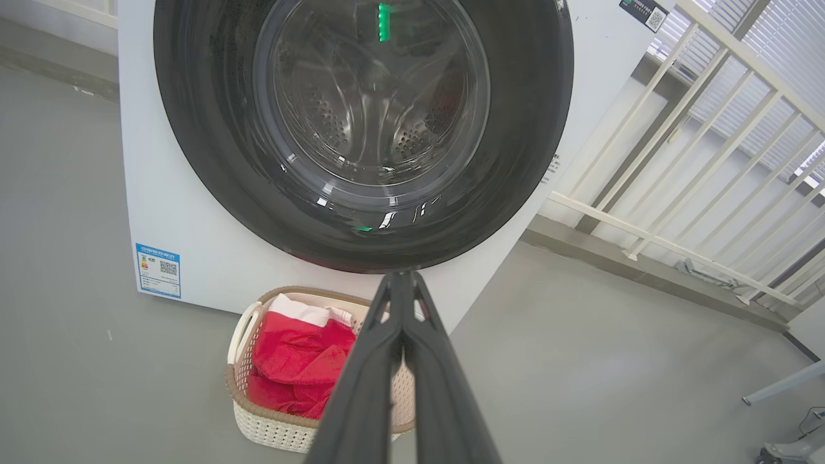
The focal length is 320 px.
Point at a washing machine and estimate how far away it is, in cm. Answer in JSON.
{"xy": [356, 131], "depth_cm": 45.8}
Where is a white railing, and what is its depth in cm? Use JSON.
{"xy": [726, 260], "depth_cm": 194.8}
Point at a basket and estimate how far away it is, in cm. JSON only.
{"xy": [281, 430], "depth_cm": 40.4}
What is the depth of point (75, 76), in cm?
92.8
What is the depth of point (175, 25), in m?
0.31
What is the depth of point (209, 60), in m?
0.34
